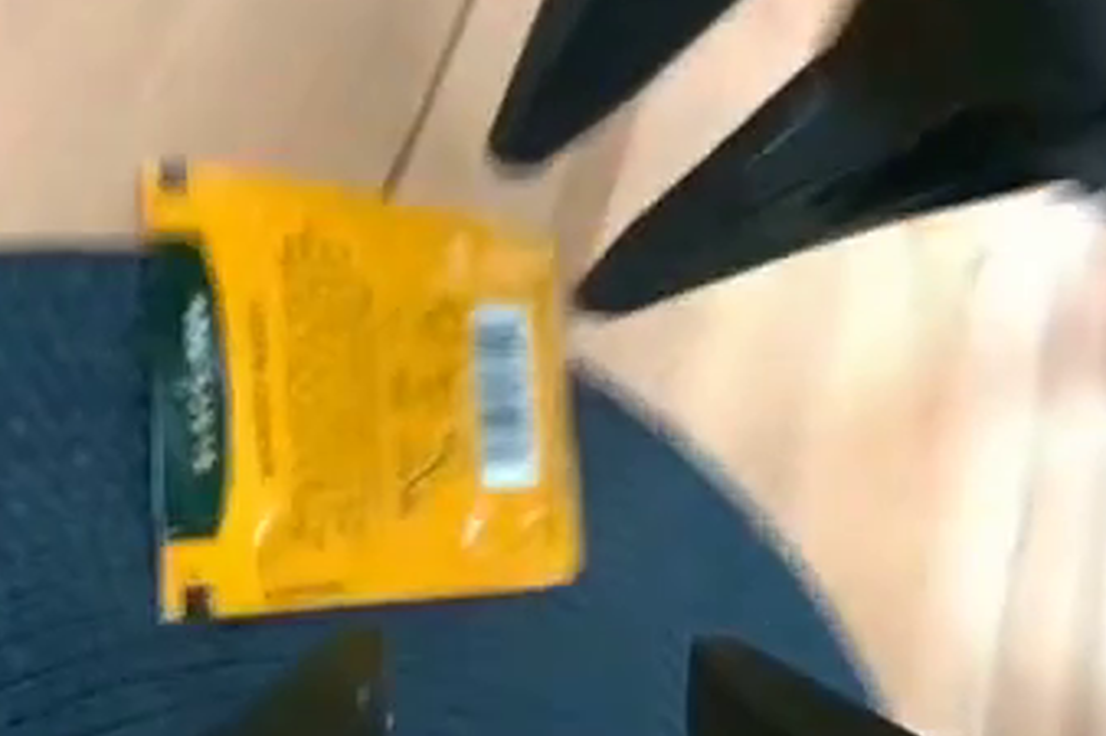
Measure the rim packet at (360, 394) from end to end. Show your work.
True size ~ 6.6 cm
Edges: (347, 183), (373, 604)
Size in the image = sqrt((373 - 347)**2 + (604 - 183)**2) = 422 px
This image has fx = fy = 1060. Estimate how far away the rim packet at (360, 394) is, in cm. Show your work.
Depth = focal length * true size / size in the image = 1060 * 6.6 / 422 = 16.6 cm
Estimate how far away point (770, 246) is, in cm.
16.0
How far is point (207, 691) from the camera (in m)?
0.149
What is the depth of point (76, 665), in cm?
13.8
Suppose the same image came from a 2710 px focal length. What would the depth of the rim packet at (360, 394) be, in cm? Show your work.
Depth = focal length * true size / size in the image = 2710 * 6.6 / 422 = 42.4 cm
